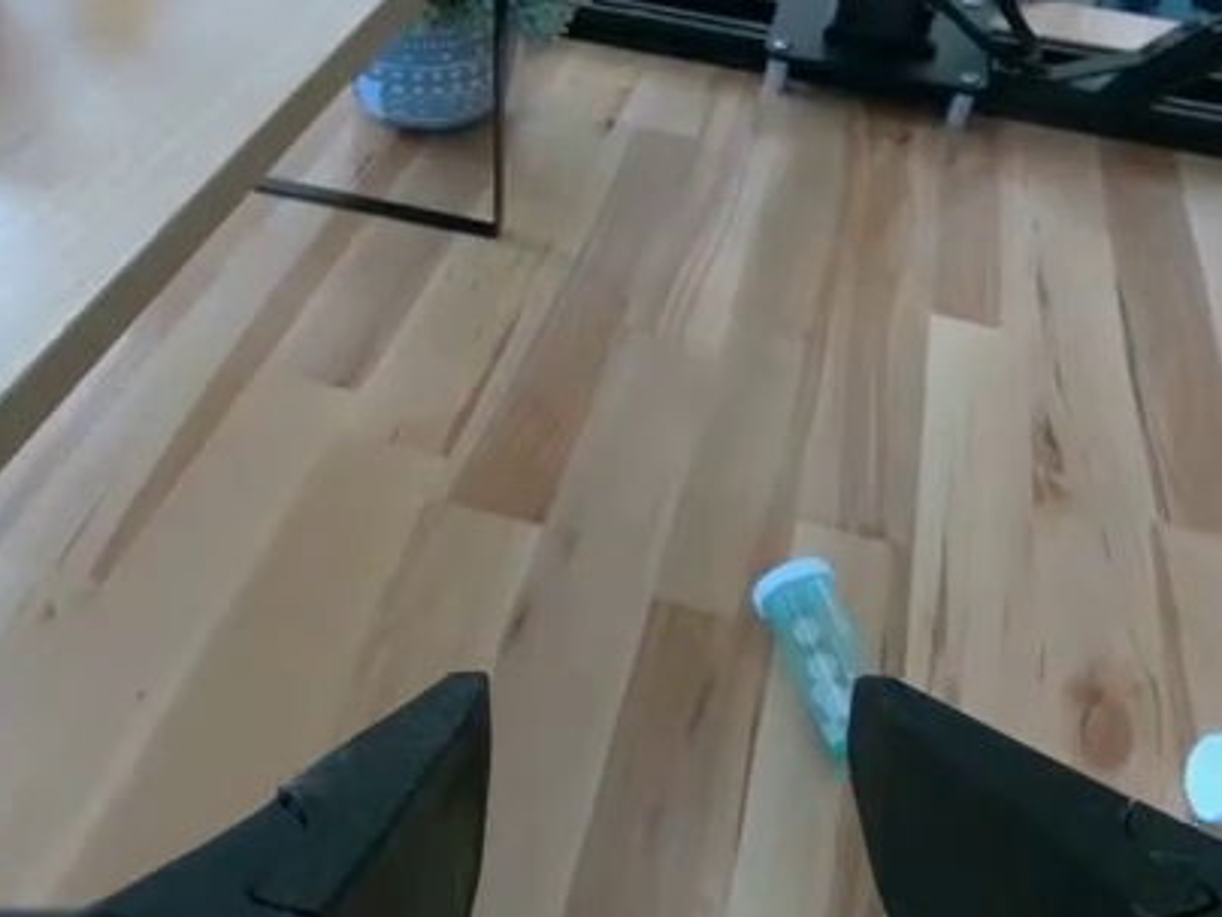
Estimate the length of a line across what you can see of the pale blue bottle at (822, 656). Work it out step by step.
True size ≈ 2.4 cm
Opposite edges: (790, 673), (858, 639)
Size in the image = sqrt((858 - 790)^2 + (673 - 639)^2) = 76 px
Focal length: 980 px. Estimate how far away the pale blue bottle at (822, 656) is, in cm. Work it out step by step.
Distance = focal length * true size / size in the image = 980 * 2.4 / 76 = 30.9 cm
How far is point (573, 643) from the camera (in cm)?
32.6
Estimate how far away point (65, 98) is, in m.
0.242
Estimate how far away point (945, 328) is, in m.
0.442
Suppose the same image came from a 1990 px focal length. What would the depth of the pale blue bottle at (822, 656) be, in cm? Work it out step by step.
Distance = focal length * true size / size in the image = 1990 * 2.4 / 76 = 62.8 cm
